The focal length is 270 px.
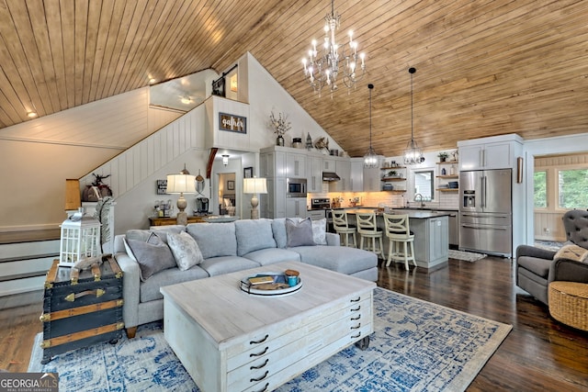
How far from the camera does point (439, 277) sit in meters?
4.42

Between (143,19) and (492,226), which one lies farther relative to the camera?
(492,226)

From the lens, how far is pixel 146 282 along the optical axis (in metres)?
2.71

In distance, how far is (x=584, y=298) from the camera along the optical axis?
256 centimetres

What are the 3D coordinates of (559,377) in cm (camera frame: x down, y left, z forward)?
(133, -194, 201)

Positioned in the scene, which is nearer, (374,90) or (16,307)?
(16,307)

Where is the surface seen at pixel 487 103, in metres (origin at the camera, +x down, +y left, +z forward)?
(-1.81, -3.77, 5.36)

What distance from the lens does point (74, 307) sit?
90.9 inches

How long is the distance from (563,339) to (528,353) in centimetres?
57

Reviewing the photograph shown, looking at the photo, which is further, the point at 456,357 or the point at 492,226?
the point at 492,226

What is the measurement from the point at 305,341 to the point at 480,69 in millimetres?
5338

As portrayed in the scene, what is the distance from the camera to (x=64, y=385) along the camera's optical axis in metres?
1.92

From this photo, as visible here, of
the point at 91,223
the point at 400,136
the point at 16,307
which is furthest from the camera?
the point at 400,136

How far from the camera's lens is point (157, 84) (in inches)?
295

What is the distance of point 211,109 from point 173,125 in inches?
35.4

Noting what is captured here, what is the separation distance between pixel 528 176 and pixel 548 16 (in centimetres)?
367

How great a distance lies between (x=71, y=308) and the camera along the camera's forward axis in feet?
7.52

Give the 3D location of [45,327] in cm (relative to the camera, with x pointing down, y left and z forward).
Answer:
(105, 198, 219)

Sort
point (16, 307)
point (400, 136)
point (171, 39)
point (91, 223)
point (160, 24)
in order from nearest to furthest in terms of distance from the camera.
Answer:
point (91, 223) < point (16, 307) < point (160, 24) < point (171, 39) < point (400, 136)

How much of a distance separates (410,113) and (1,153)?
28.5ft

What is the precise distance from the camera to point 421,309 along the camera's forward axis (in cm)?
317

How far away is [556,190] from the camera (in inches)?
313

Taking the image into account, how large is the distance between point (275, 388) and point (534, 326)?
2.77 meters
